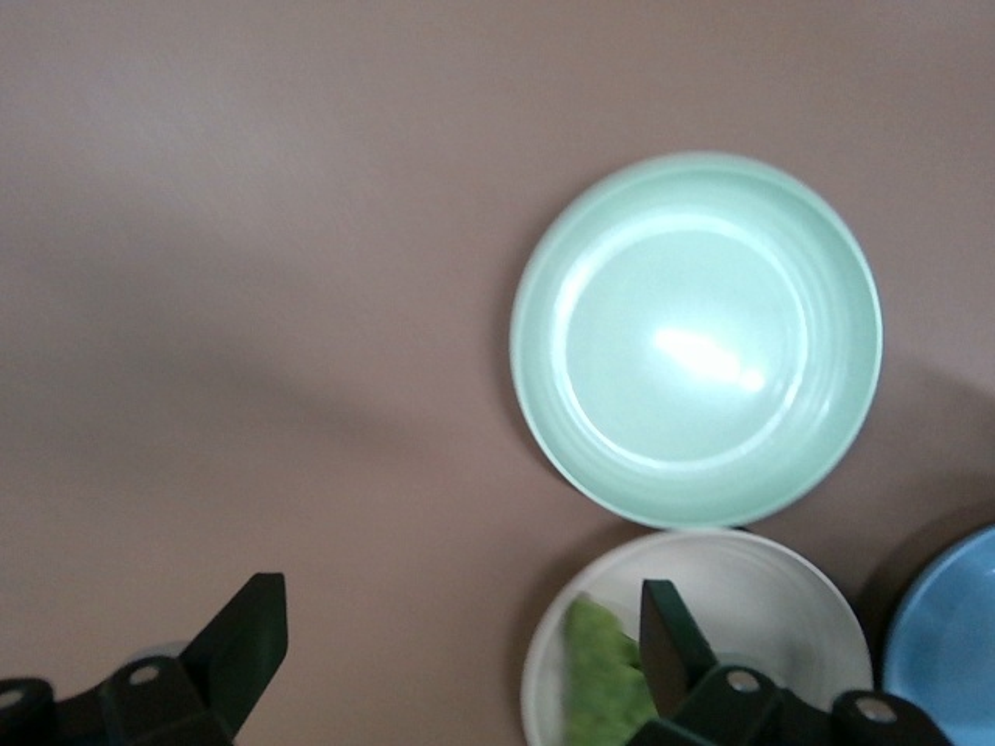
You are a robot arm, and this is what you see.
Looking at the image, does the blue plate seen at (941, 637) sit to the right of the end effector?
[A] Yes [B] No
[A] Yes

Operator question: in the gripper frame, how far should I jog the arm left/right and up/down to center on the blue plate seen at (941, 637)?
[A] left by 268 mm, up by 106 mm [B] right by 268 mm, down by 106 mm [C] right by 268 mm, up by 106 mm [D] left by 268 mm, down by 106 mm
[B] right by 268 mm, down by 106 mm

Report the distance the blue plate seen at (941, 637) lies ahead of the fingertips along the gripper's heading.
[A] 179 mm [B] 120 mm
[A] 179 mm

